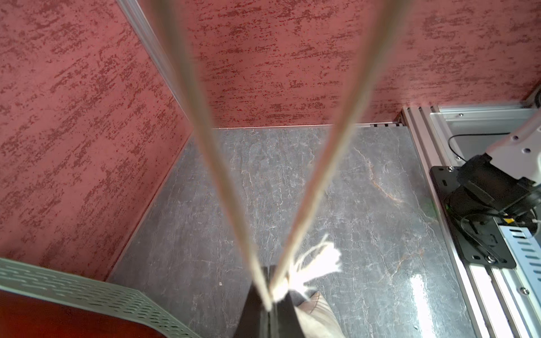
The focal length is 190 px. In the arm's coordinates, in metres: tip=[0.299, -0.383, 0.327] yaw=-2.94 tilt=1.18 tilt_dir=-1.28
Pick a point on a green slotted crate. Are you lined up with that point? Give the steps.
Green slotted crate: pixel (66, 289)
Going straight down, the gripper lands at: (306, 321)
Offset right in the image ~ -0.302 m
Offset up in the image ~ 0.025 m
Image right, in the arm's axes = (cos(yaw), sin(yaw)) = (cos(-2.94), sin(-2.94)) = (-0.980, -0.200)
Image up, in the arm's axes = (-sin(yaw), cos(yaw)) = (0.200, -0.980)
Move = offset right * image right + offset up * image up = -0.302 * (-0.980, -0.200) + 0.025 * (0.200, -0.980) = (0.301, 0.036) m
Target = tip + move = (0.299, -0.383) + (0.301, 0.036) = (0.600, -0.347) m
Distance to move = sqrt(0.301**2 + 0.036**2) = 0.303 m
Lined up (within 0.02 m)? 0.303 >= 0.02, so no
